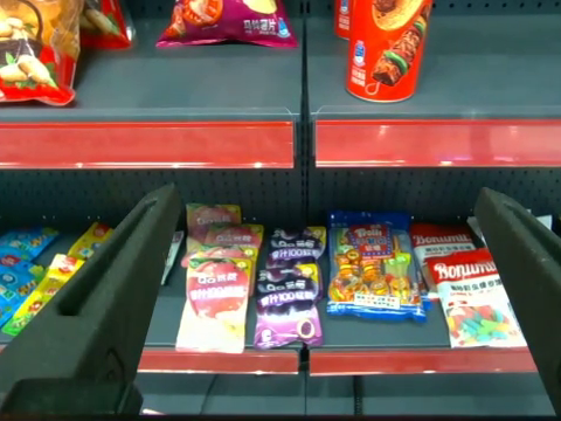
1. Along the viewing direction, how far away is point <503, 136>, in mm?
The depth is 308 mm.
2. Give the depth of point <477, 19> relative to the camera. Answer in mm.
It's roughly 520 mm from the lens.
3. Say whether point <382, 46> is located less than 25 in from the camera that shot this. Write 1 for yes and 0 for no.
1
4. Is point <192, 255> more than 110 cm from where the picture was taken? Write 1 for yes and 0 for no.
0
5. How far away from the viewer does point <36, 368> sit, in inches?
The camera is 2.7 in from point <36, 368>.
